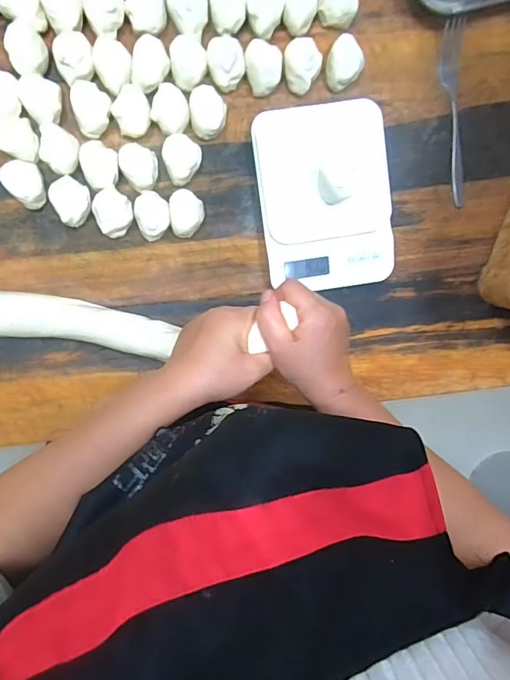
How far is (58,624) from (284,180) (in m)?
0.459

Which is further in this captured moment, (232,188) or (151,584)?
(232,188)

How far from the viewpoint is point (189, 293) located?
21.55 inches

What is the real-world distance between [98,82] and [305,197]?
0.260 m

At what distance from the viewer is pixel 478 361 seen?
59.4 cm

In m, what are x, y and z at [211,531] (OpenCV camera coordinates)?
(-0.021, 0.094, 0.216)

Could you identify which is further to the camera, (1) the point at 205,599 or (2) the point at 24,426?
(2) the point at 24,426

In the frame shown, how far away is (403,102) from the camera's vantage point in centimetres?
55.6

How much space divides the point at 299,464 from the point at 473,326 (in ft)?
1.388

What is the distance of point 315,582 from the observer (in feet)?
0.672

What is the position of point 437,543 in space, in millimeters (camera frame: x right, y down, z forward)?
(103, 116, 256)

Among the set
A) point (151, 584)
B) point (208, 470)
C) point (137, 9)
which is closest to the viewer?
point (151, 584)

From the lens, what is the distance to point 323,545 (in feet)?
0.728

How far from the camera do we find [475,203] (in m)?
0.578

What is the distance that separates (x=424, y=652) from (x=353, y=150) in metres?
0.462

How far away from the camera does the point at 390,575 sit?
0.211 meters

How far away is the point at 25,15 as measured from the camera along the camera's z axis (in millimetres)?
483

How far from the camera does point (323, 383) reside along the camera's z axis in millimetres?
389

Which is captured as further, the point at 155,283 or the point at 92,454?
the point at 155,283

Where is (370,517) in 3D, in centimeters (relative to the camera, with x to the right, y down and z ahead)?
(6.4, 9.9, 25.0)

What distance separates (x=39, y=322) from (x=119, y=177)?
18.9 cm

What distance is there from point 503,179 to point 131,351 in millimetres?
497

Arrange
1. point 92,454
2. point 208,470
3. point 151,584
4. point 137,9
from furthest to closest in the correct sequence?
point 137,9
point 92,454
point 208,470
point 151,584
